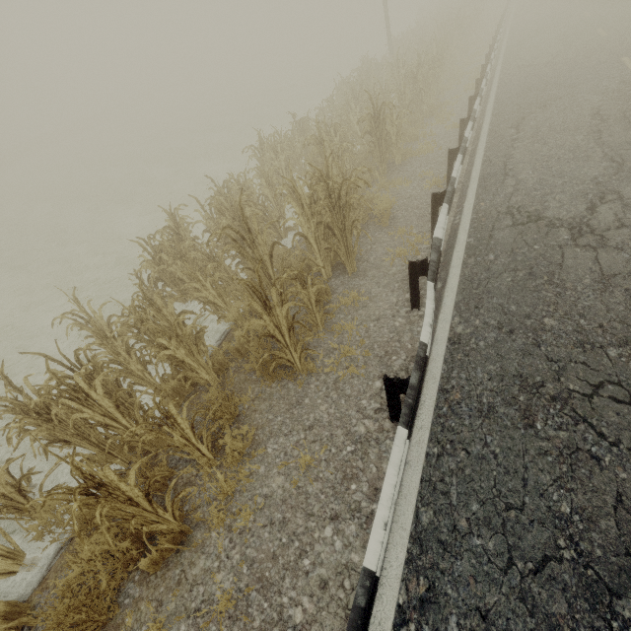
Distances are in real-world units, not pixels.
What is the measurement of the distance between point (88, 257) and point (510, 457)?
46.9 ft

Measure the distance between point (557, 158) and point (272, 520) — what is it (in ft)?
28.1

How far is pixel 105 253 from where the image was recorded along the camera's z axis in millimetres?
11820

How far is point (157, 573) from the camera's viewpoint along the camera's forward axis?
3238mm

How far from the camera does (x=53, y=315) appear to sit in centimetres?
930

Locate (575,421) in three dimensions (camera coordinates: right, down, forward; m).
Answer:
(2.52, 1.03, 3.06)

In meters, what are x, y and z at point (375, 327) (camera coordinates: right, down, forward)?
(0.93, 0.19, 4.90)

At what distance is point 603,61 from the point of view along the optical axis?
10367mm

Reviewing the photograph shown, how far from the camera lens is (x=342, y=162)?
7.51m

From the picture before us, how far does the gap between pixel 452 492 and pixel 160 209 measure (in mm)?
15125

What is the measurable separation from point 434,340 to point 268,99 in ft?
109

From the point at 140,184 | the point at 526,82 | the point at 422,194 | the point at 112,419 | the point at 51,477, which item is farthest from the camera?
the point at 140,184

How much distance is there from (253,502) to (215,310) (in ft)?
13.0

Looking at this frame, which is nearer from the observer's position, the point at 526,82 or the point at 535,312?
the point at 535,312

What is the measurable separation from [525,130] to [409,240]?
17.0 ft

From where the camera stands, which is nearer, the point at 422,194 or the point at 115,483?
the point at 115,483

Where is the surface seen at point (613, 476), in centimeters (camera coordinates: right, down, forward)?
(253, 137, 268)

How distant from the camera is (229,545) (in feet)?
10.7

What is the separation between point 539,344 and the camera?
3.75m

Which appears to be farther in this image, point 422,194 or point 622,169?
point 422,194

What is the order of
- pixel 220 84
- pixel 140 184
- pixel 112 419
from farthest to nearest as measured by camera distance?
pixel 220 84 → pixel 140 184 → pixel 112 419
